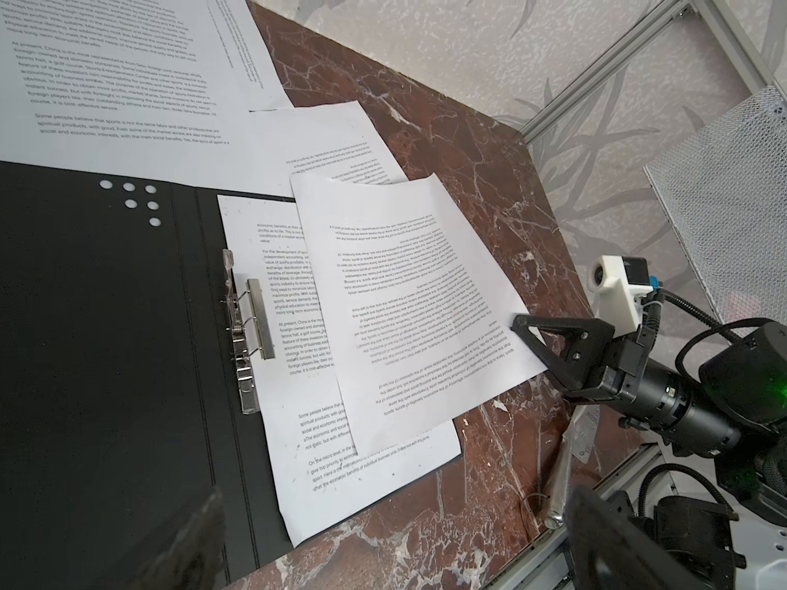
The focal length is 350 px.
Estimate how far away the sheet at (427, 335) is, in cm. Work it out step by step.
True span ~ 29.9 cm
Edges: (380, 185), (453, 417)
Apparent span = sqrt((453 - 380)**2 + (417 - 185)**2) = 243 px
Depth = focal length * true span / apparent span = 350 * 29.9 / 243 = 43.1 cm
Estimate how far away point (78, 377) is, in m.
0.231
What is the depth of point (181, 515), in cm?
8.1
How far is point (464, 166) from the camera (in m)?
0.634
